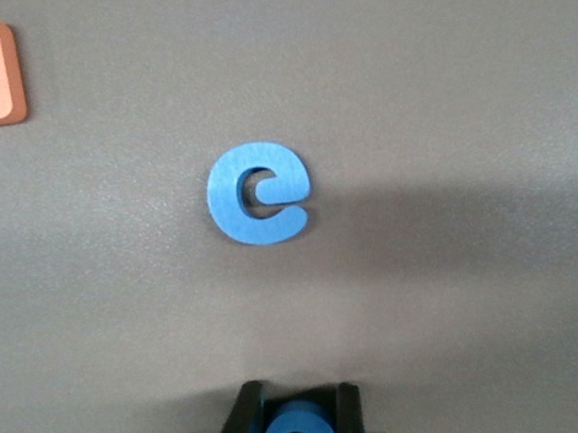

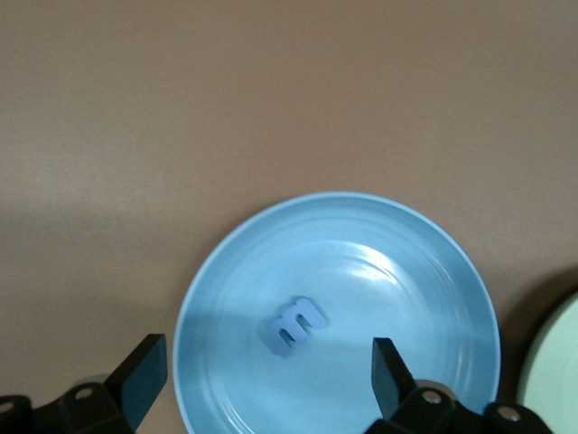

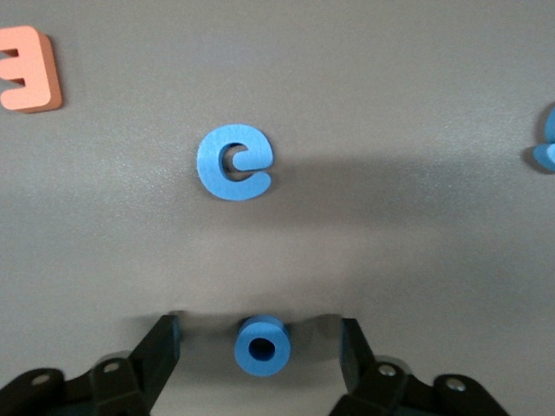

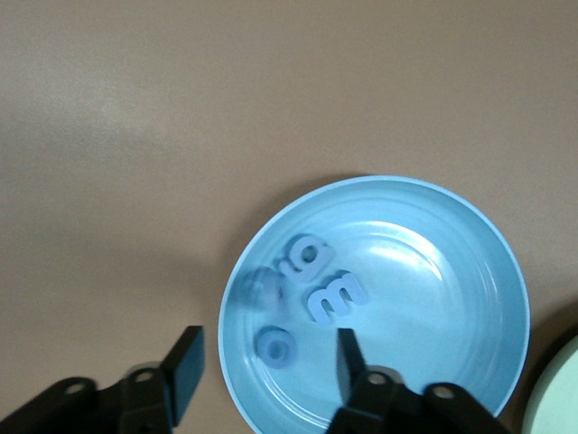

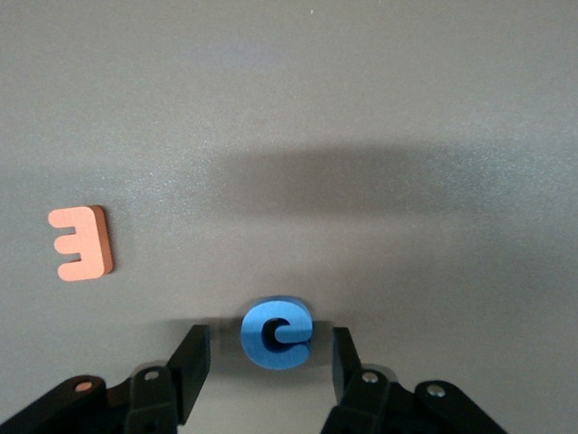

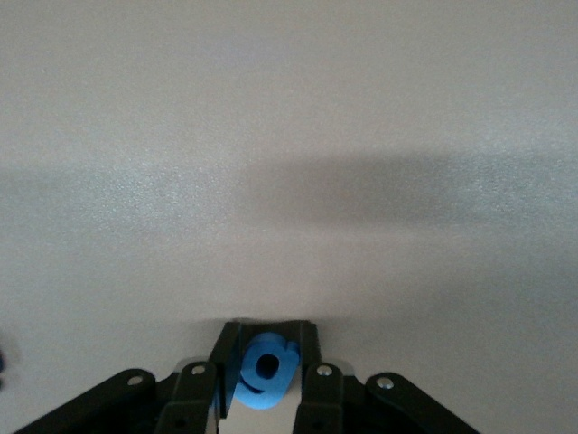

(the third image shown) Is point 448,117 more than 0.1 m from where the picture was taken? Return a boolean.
True
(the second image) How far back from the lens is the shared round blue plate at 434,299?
The shared round blue plate at 434,299 sits about 0.225 m away.
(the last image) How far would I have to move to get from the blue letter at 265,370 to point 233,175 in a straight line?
It comes to 0.088 m.
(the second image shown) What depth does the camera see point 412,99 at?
It's about 0.241 m away.
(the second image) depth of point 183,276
0.228 m from the camera.
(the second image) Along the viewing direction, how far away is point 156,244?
Around 0.228 m.
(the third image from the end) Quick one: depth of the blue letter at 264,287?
The blue letter at 264,287 sits about 0.224 m away.
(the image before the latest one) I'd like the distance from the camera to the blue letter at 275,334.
0.157 m or so.
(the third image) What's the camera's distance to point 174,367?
It's about 0.154 m away.
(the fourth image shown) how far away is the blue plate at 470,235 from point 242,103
About 0.168 m.
